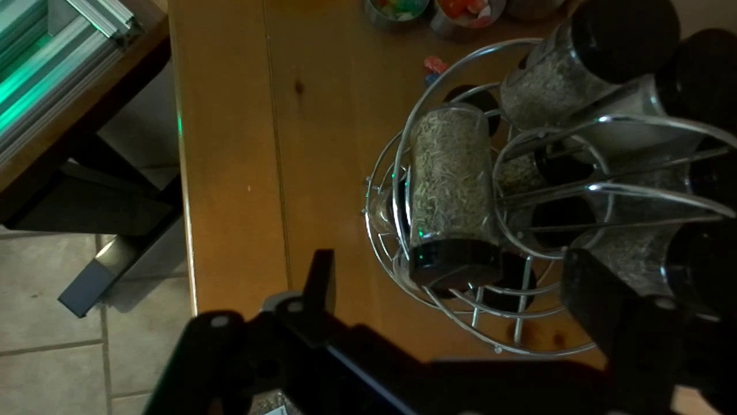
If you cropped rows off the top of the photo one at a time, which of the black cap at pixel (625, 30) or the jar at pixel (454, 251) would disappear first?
the black cap
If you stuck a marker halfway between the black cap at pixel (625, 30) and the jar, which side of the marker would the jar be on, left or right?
left
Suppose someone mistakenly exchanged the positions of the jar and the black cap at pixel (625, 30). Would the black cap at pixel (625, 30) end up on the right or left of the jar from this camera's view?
left
